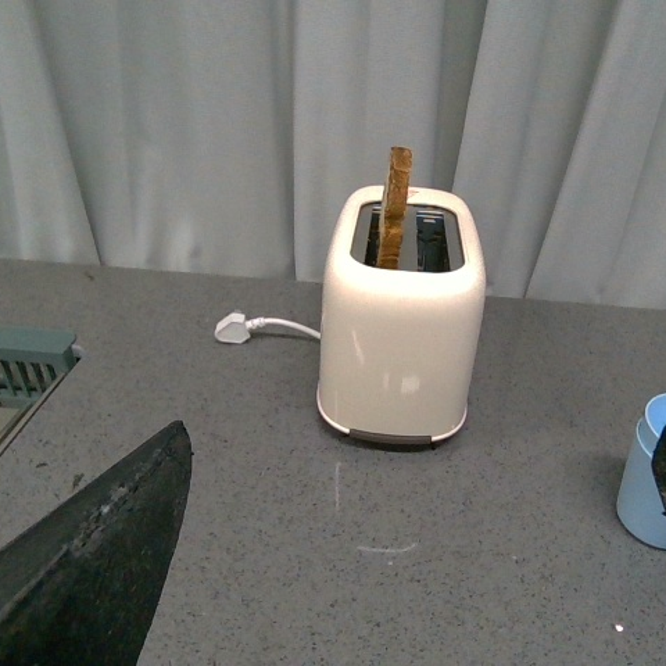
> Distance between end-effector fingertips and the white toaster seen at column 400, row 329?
~31.4 cm
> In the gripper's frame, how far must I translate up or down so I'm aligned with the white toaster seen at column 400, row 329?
13.3 cm down
